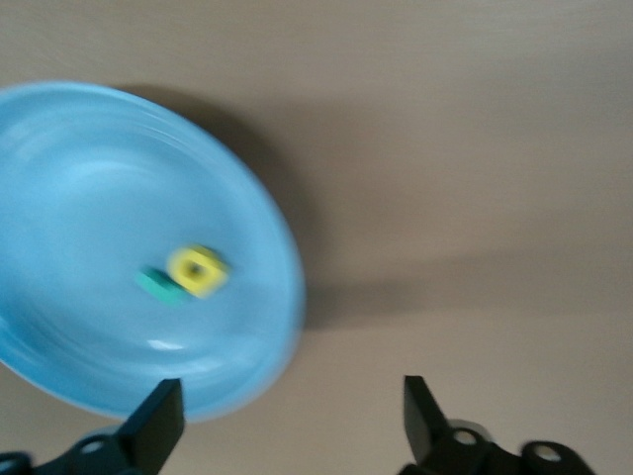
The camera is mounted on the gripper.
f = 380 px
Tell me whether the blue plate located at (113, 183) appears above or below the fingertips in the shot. above
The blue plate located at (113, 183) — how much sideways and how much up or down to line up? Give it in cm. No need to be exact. left: 10 centimetres / up: 9 centimetres
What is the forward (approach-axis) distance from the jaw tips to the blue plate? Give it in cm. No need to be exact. approximately 4 centimetres
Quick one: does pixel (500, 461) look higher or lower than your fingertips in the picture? lower
